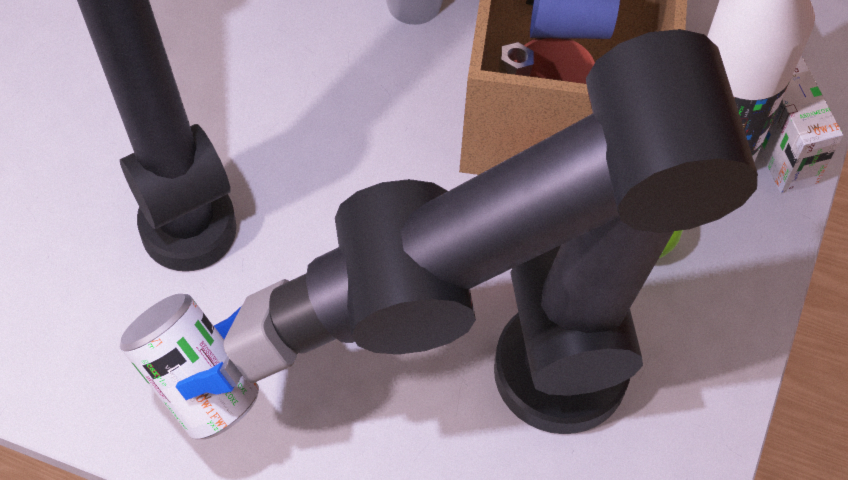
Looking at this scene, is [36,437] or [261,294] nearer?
[261,294]

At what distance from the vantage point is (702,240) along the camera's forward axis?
1431 mm

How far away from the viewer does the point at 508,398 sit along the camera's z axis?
1.319m

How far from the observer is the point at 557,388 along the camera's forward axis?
124.6cm

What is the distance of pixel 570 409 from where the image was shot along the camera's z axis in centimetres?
130.2

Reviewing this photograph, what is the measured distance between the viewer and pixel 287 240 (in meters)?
1.419

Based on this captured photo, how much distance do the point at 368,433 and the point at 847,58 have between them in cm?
68.3

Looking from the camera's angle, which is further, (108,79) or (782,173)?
(782,173)

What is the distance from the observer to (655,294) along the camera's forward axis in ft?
4.594

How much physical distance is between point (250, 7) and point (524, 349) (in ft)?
1.696

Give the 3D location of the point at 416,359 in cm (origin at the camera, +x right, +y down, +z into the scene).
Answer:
(-0.7, 11.6, 136.0)

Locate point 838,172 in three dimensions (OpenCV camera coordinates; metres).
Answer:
(0.436, -0.071, 1.474)

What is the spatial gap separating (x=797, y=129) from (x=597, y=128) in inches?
18.45

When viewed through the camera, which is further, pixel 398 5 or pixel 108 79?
pixel 398 5

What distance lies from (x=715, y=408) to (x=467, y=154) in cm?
35.3

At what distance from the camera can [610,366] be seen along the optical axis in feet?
4.001

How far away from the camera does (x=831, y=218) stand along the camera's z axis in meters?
2.529

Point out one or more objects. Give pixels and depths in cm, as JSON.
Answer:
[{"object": "nut", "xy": [517, 55], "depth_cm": 141.4}]
